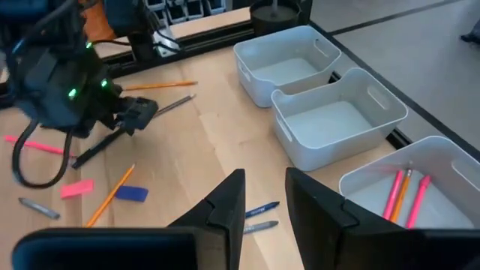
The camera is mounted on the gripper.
Centering the claw on the dark pen near (268, 206) means moving it 33 millimeters to the right and 180 millimeters down.
The end effector points straight at the long thin pink stick near (395, 187) after shifting 234 millimeters to the right and 153 millimeters down.
Between the blue eraser near (132, 193) and the small pink rectangular eraser near (82, 187), the closer to the fingers is the blue eraser.
The range from the camera to the long thin pink stick near (395, 187) is 381 millimeters.
